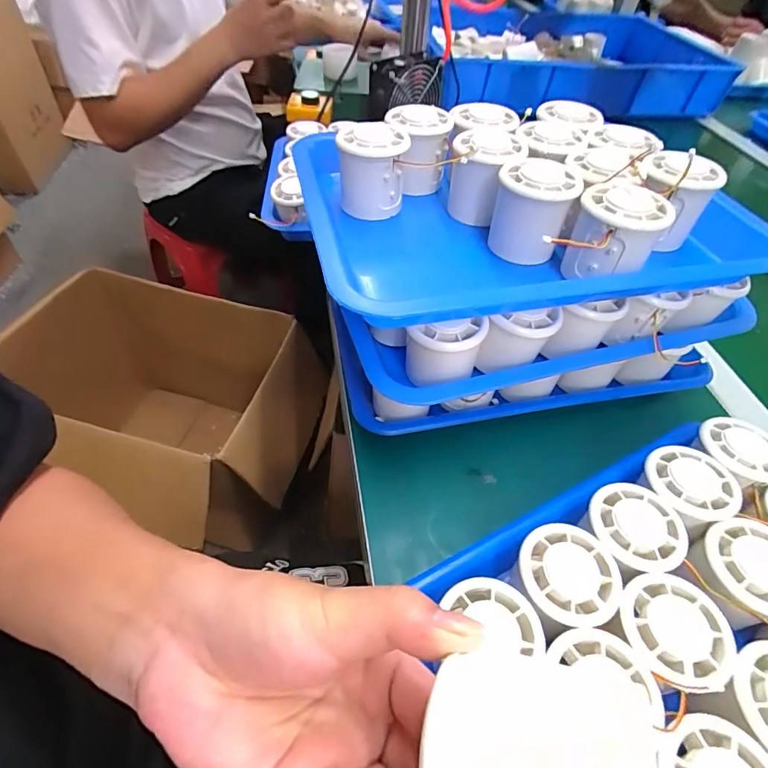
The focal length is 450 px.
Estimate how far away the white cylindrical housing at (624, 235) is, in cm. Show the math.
Edge pixels: (562, 276), (674, 206)
True size ≈ 9.1 cm
Size in the image = sqrt((674 - 562)^2 + (276 - 206)^2) = 132 px
Depth = focal length * true size / size in the image = 450 * 9.1 / 132 = 31.0 cm
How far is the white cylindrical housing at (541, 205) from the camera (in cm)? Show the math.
Edge pixels: (545, 158), (526, 265)
True size ≈ 8.2 cm
Size in the image = sqrt((545 - 526)^2 + (265 - 158)^2) = 109 px
Depth = focal length * true size / size in the image = 450 * 8.2 / 109 = 33.9 cm
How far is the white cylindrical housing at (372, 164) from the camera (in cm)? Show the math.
Edge pixels: (372, 122), (372, 221)
True size ≈ 8.1 cm
Size in the image = 221 - 122 = 99 px
Depth = focal length * true size / size in the image = 450 * 8.1 / 99 = 36.8 cm
